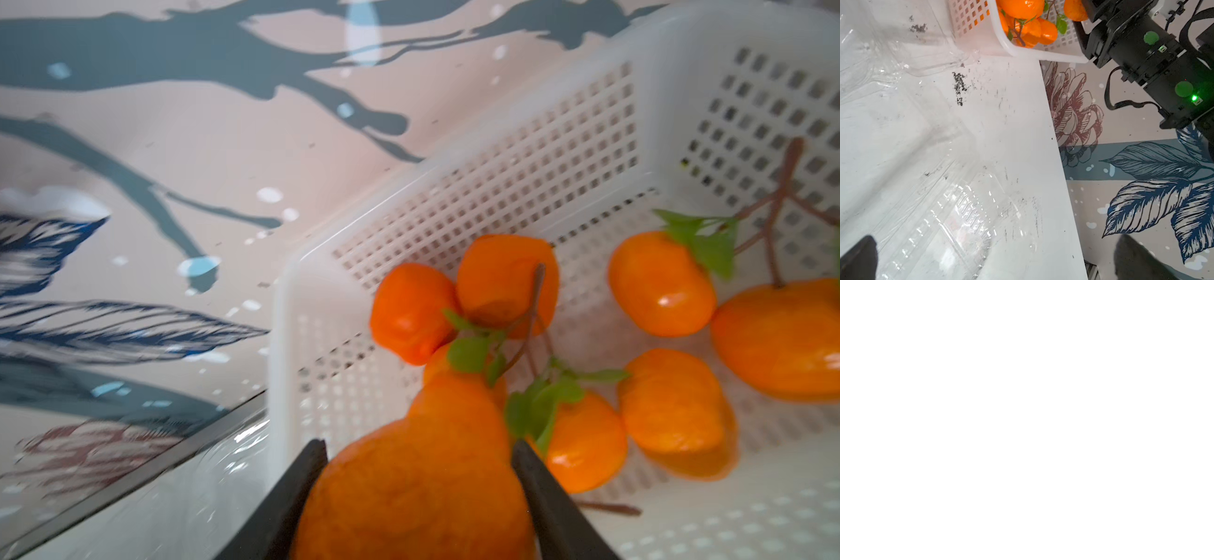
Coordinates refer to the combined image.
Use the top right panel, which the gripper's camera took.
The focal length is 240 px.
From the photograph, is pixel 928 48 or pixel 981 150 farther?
pixel 981 150

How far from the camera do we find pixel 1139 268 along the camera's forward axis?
0.091 metres

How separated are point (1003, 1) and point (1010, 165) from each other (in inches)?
9.76

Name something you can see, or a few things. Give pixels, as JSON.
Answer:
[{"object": "held orange", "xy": [1076, 3]}]

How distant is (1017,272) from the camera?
41.7 centimetres

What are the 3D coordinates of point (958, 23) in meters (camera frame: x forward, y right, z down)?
(0.322, -0.099, -0.157)

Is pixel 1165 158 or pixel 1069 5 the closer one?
pixel 1069 5

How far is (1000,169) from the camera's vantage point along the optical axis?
406mm

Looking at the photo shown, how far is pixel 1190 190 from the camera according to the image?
21.54 inches

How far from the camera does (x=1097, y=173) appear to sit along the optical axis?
0.644 meters

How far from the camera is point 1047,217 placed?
0.519 m

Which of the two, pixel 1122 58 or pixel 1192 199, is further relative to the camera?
pixel 1192 199

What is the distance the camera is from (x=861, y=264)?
0.270ft

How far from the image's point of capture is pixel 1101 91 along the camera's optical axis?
1.924ft

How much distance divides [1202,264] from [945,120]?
0.585m

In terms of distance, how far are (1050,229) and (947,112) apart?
0.325m

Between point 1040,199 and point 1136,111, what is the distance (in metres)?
0.275

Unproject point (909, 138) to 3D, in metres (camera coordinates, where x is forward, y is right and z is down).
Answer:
(0.267, -0.136, -0.002)
